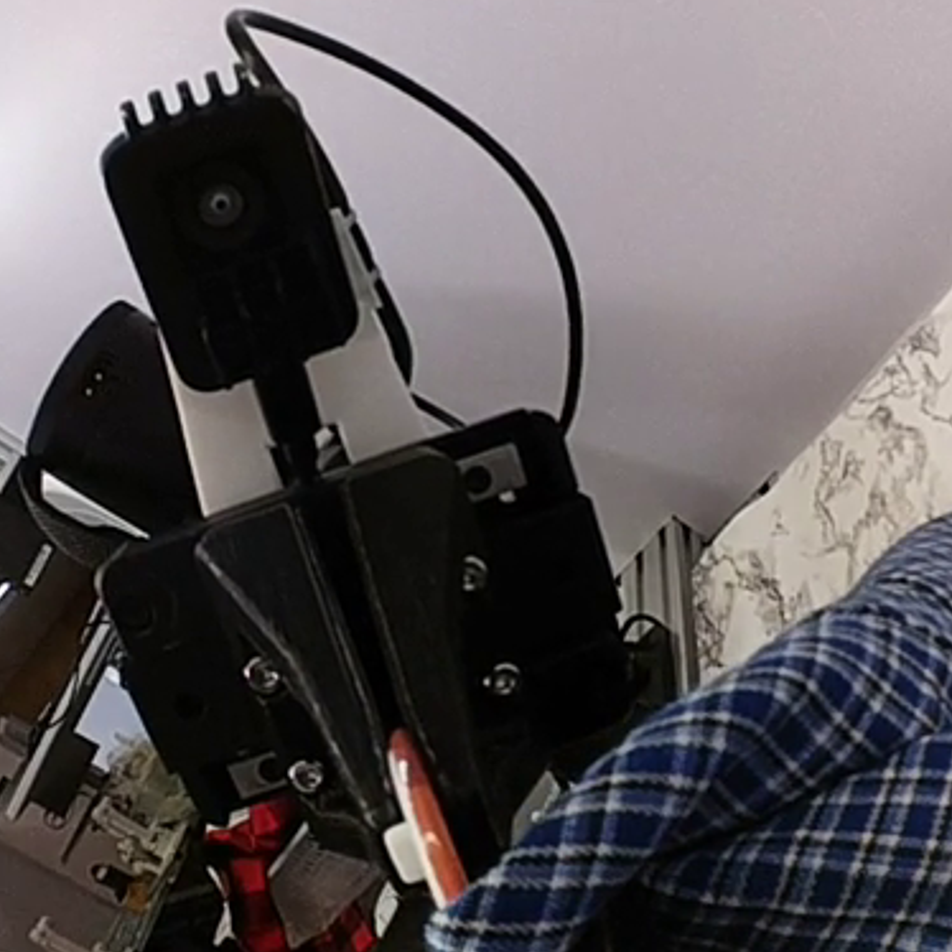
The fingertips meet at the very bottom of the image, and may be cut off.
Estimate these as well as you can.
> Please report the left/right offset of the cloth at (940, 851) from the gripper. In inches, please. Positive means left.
-1.8
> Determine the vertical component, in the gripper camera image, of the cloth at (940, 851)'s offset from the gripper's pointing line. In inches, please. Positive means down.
-0.7
